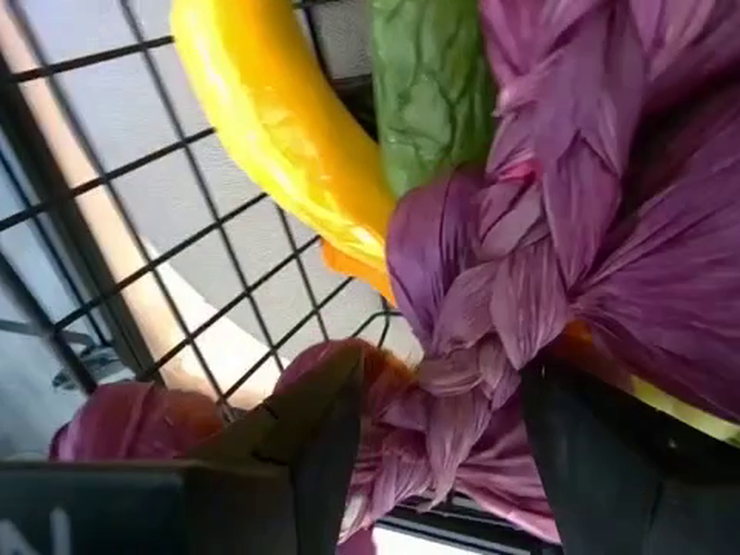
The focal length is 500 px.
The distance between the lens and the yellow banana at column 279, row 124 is 6.3 inches.
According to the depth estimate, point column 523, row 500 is 4.4 inches from the camera.
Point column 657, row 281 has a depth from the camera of 3.2 inches.
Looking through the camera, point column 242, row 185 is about 10.8 inches away.
